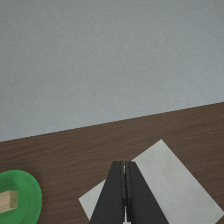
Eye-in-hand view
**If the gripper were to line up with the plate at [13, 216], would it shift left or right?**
left

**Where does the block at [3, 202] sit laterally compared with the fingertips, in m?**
0.250 left

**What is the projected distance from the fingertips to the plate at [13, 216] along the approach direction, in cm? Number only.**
18.1

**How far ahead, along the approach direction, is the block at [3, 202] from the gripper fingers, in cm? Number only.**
17.6

